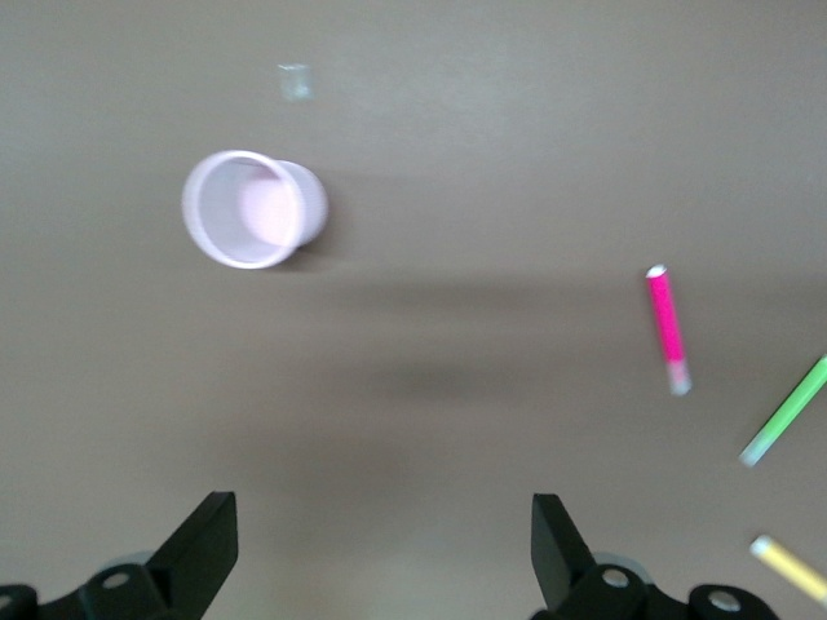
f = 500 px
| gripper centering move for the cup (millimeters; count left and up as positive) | +139, +135 |
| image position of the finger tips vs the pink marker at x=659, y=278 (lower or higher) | lower |
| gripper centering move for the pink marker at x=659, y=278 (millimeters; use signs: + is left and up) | -237, +70 |
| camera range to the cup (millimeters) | 455 |
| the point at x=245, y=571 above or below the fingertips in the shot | below |
